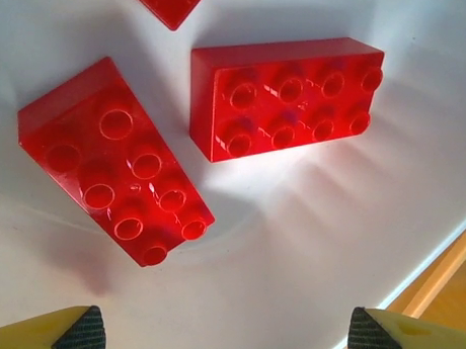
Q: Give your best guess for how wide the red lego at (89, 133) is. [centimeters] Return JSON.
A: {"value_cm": 3.0}
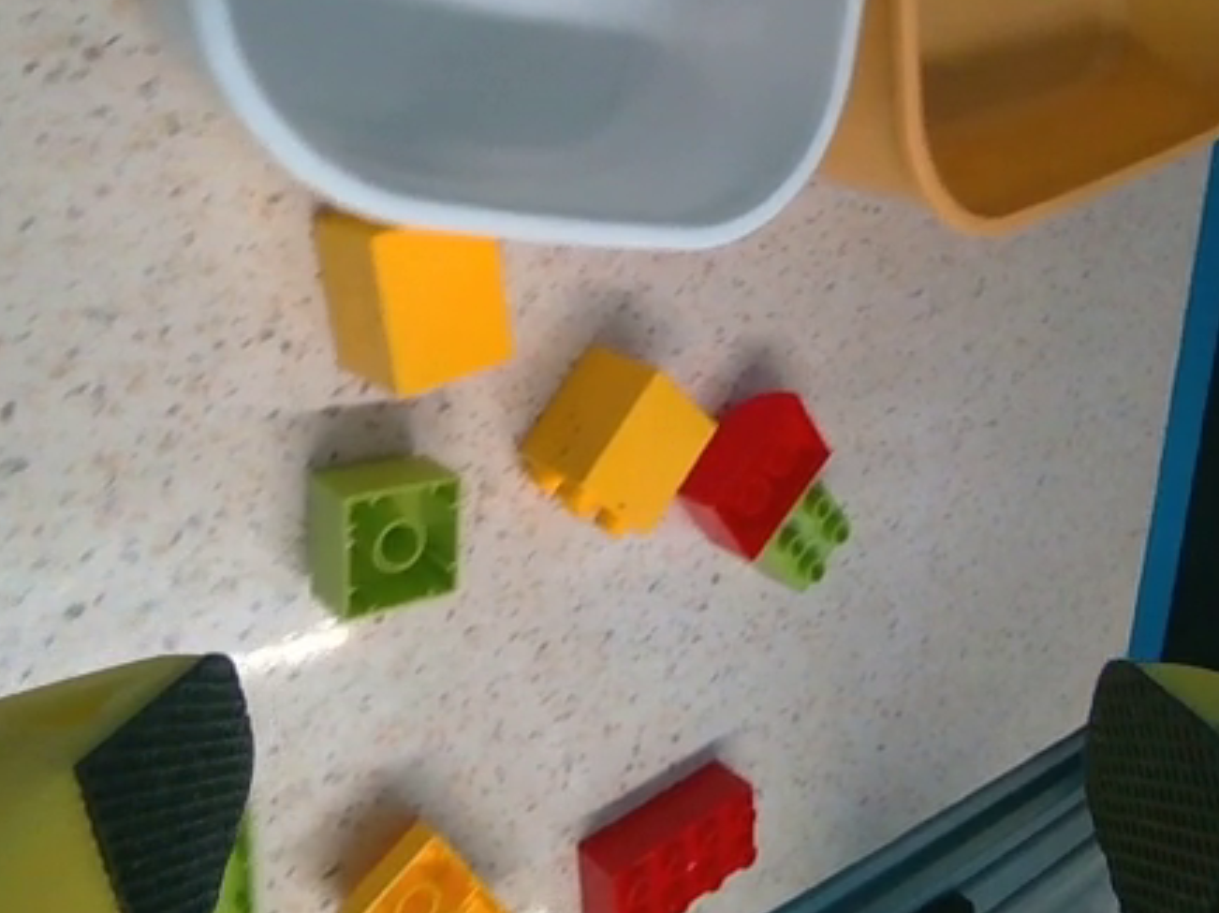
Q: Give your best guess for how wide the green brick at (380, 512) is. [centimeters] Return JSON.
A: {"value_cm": 3.5}
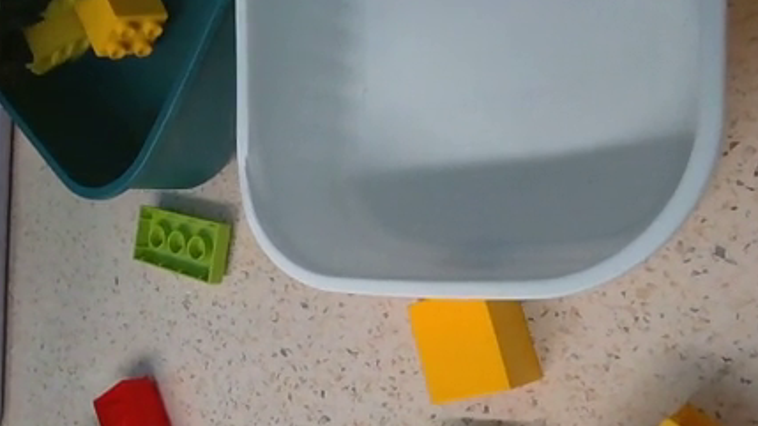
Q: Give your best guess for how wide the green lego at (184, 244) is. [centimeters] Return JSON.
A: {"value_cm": 3.1}
